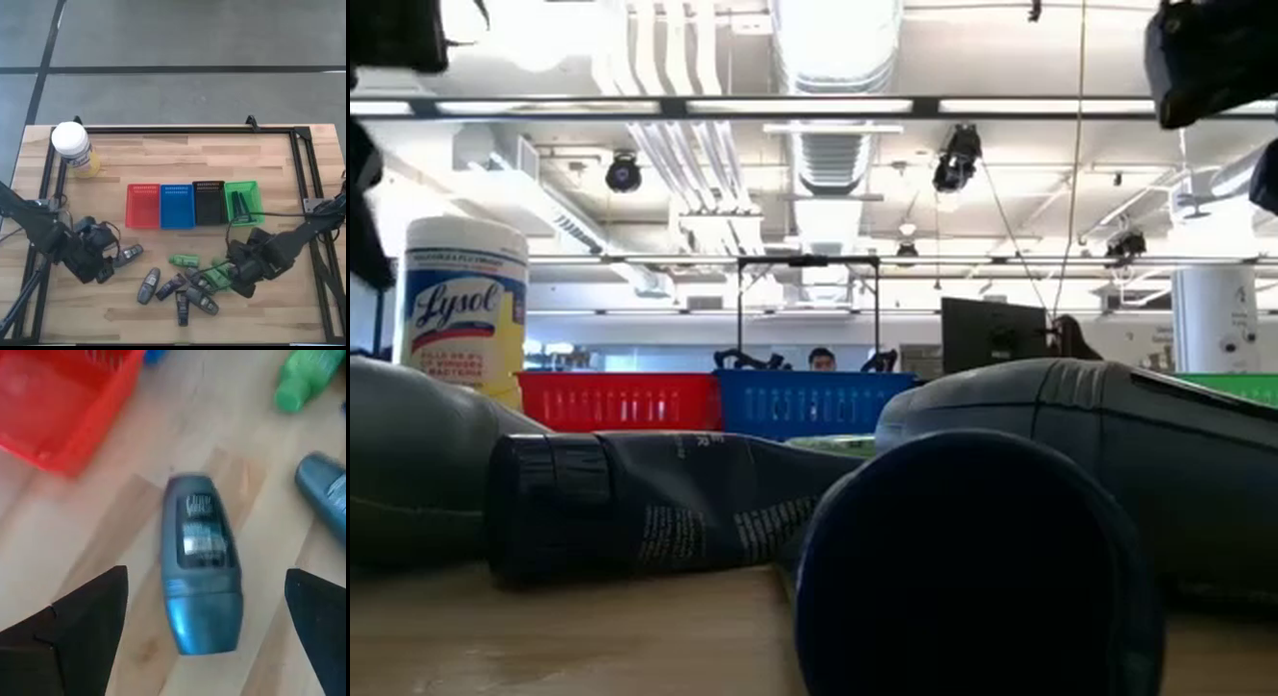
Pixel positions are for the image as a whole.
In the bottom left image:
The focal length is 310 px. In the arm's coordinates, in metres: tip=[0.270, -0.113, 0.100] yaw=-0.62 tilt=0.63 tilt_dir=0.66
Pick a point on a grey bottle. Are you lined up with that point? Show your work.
Grey bottle: pixel (200, 562)
Spot straight below the gripper: (174, 589)
Offset right in the image ≈ 0.013 m
Offset up in the image ≈ 0.016 m
Image right, in the arm's axes = (cos(yaw), sin(yaw)) = (cos(-0.62), sin(-0.62)) = (0.814, -0.581)
Image up, in the arm's axes = (-sin(yaw), cos(yaw)) = (0.581, 0.814)
Move = offset right × image right + offset up × image up = 0.013 × (0.814, -0.581) + 0.016 × (0.581, 0.814) = (0.020, 0.005) m
Target = tip + move = (0.270, -0.113) + (0.020, 0.005) = (0.290, -0.108) m
Length of the move = √(0.020² + 0.005²) = 0.021 m
Lined up (within 0.02 m)? 0.021 ≥ 0.02, so no
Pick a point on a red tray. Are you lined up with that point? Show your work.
Red tray: pixel (22, 403)
Spot straight below the gripper: (174, 589)
Offset right in the image ≈ -0.102 m
Offset up in the image ≈ 0.130 m
Image right, in the arm's axes = (cos(yaw), sin(yaw)) = (cos(-0.62), sin(-0.62)) = (0.814, -0.581)
Image up, in the arm's axes = (-sin(yaw), cos(yaw)) = (0.581, 0.814)
Move = offset right × image right + offset up × image up = -0.102 × (0.814, -0.581) + 0.130 × (0.581, 0.814) = (-0.007, 0.165) m
Target = tip + move = (0.270, -0.113) + (-0.007, 0.165) = (0.263, 0.052) m
Length of the move = √((-0.007)² + 0.165²) = 0.165 m
Lined up (within 0.02 m)? 0.165 ≥ 0.02, so no
